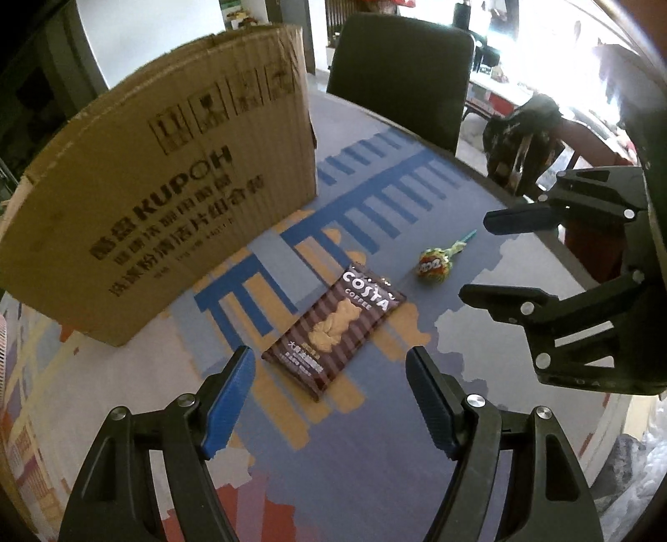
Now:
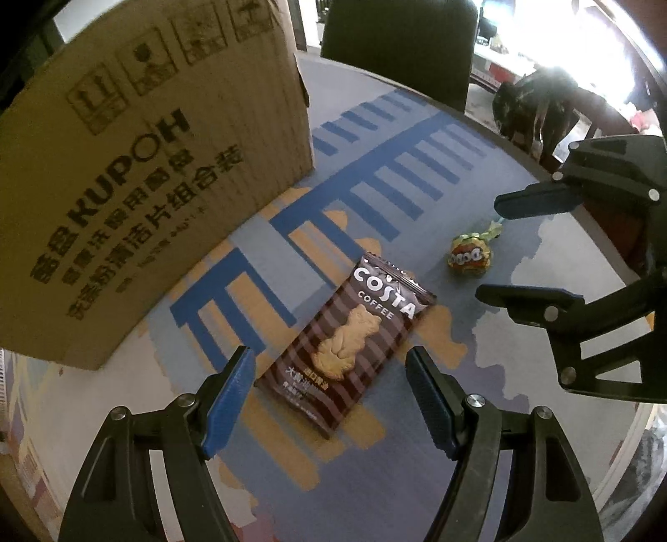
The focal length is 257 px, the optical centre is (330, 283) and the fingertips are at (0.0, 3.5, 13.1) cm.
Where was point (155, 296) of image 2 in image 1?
[182, 287]
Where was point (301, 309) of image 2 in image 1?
[301, 302]
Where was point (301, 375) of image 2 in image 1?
[299, 348]
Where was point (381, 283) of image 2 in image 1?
[363, 284]
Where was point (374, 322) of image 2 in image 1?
[357, 311]
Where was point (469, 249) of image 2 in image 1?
[431, 259]
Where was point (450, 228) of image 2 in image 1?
[421, 245]
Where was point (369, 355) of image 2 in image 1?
[352, 336]
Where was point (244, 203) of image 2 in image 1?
[262, 220]
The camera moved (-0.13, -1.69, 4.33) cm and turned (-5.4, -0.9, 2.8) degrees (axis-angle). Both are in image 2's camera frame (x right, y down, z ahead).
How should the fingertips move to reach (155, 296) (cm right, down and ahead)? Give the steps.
Same point in image 1: (182, 287)
Lens distortion: too large to triangulate
Depth by eye: about 13.7 cm
Right of the camera: about -11.2 cm
Down from the camera: about 0.8 cm
Offset = (right, down, depth) - fingertips = (-11.2, 0.8, 13.7) - (0.0, 3.5, 13.1) = (-11.2, -2.7, 0.6) cm
Would closing now pinch that exact spot? no
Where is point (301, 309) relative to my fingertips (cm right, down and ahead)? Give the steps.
Same point in image 1: (301, 302)
Lens distortion: small
With the camera's turn undone = (301, 302) rotated by (5.4, 0.9, -2.8) degrees = (306, 279)
Disparity in y = 279 - 309 = -30 px
Pixels from centre = 279 - 283 = -4 px
Depth = (focal length * move down - pixels from centre * move ahead) / disparity = (257 * (-1.69) - (-4) * 4.33) / (-30) = (-434.33 - (-17.32)) / (-30) = -417.01 / (-30) = 13.9 cm
Right of the camera = (x - centre x) * depth / focal length = (301 - 330) * 13.9 / 257 = -1.6 cm
Down from the camera = (y - centre y) * depth / focal length = (309 - 283) * 13.9 / 257 = 1.4 cm
Offset = (right, down, depth) - fingertips = (-1.6, 1.4, 13.9) - (0.0, 3.5, 13.1) = (-1.6, -2.1, 0.8) cm
Would closing now pinch that exact spot? maybe
